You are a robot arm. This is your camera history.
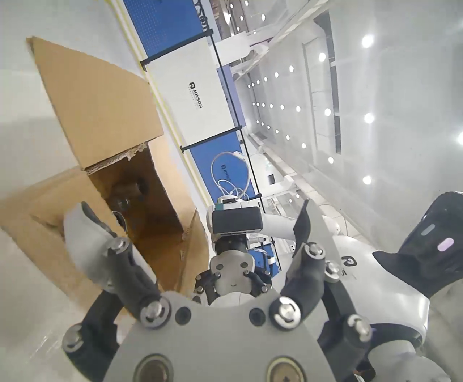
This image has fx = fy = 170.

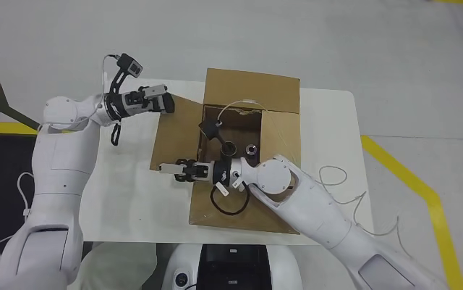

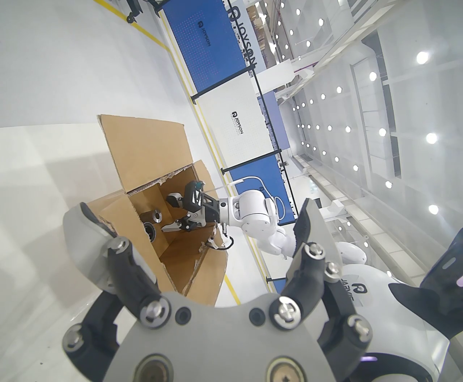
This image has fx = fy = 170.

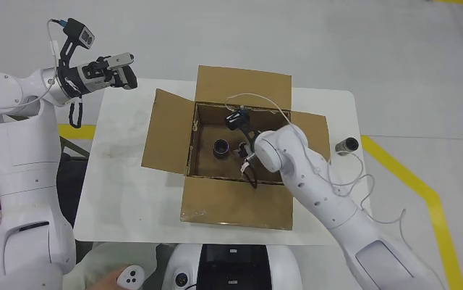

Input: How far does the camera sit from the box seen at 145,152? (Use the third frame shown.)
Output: 0.317 meters
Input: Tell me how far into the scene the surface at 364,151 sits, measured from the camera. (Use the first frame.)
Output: 4.557 meters
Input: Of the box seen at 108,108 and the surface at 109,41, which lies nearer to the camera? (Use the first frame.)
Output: The box seen at 108,108
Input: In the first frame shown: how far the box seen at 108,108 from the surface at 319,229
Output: 0.260 meters
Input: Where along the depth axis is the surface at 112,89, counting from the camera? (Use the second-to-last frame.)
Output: 1.327 meters
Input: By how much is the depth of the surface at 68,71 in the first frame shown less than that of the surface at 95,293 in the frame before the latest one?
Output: 0.173 meters
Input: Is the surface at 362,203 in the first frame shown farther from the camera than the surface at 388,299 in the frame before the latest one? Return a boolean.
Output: True
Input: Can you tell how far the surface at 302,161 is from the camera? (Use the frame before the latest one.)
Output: 7.724 meters
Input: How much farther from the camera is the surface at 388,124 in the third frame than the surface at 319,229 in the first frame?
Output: 4.329 meters
